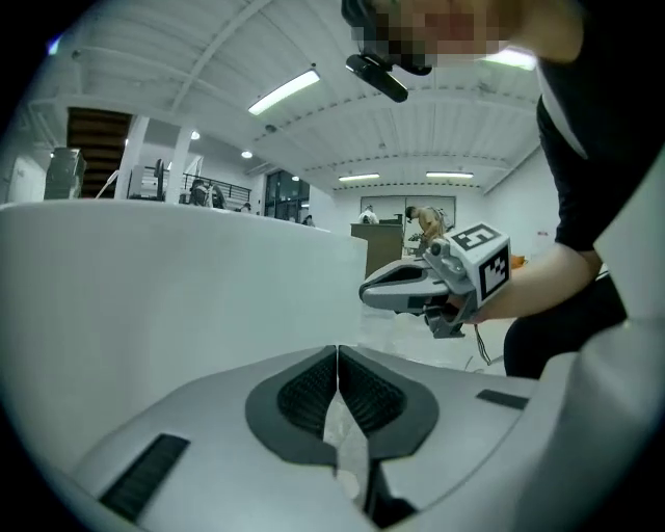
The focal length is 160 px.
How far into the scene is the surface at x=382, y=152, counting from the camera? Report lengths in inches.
120.5 in
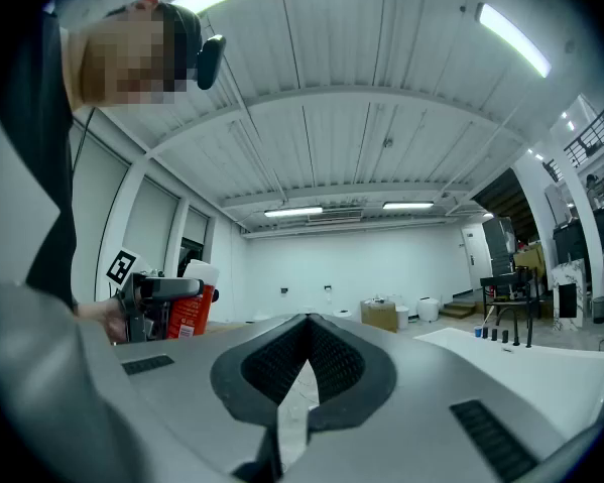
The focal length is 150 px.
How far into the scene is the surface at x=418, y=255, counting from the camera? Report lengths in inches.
143.5 in
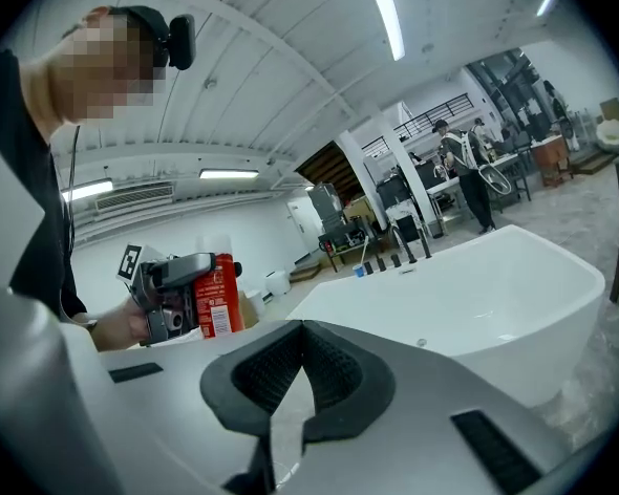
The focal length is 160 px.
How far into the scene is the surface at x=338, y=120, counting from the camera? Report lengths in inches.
108.6 in
